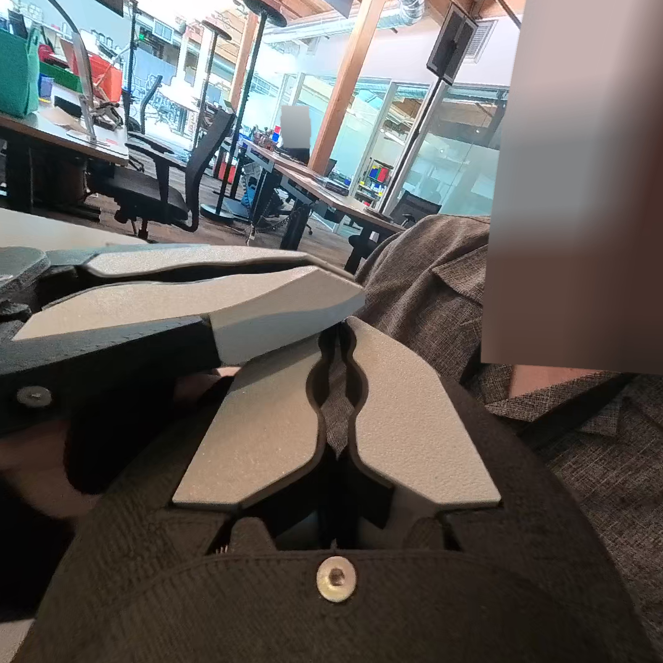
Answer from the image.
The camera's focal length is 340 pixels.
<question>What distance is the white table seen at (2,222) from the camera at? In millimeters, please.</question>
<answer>614 mm</answer>
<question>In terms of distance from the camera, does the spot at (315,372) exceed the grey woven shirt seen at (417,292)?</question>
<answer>No</answer>
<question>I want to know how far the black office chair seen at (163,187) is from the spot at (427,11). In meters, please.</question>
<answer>4.280 m</answer>
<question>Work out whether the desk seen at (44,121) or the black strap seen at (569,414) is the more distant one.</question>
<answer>The desk</answer>
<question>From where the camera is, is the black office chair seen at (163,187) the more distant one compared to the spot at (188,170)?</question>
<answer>No</answer>
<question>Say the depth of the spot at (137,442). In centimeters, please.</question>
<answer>9.1 cm</answer>
